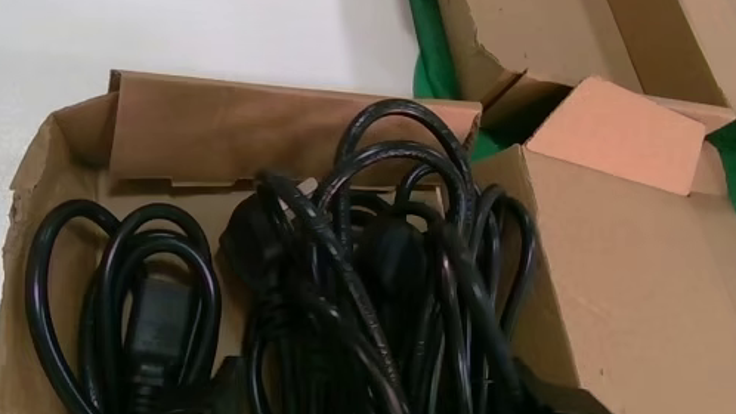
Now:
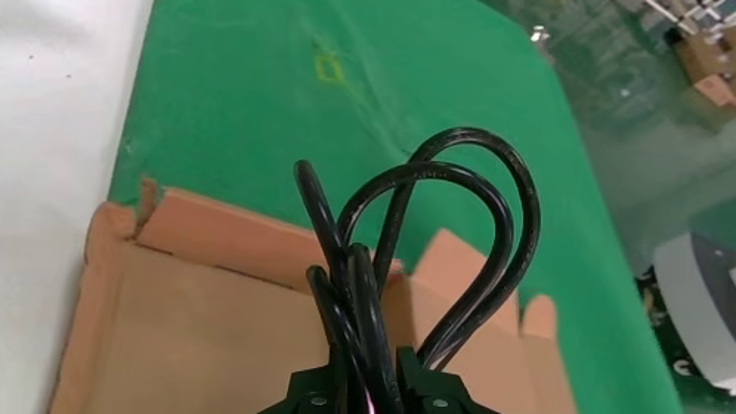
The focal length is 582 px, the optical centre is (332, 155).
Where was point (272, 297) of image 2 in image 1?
out of view
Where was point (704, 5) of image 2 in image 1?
out of view
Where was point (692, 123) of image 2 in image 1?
out of view
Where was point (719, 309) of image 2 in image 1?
out of view
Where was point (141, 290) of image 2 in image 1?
out of view
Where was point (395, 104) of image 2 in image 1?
out of view
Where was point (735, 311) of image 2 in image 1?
out of view
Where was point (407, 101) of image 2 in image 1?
out of view
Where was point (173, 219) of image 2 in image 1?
out of view
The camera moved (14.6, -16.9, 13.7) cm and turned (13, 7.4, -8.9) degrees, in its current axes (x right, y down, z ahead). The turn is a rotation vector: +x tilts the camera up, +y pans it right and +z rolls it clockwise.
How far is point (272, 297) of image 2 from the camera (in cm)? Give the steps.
In image 1: out of view, so can't triangulate
Estimated depth ≈ 38.8 cm
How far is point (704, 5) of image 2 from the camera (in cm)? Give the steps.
In image 1: out of view, so can't triangulate
Estimated depth ≈ 459.0 cm
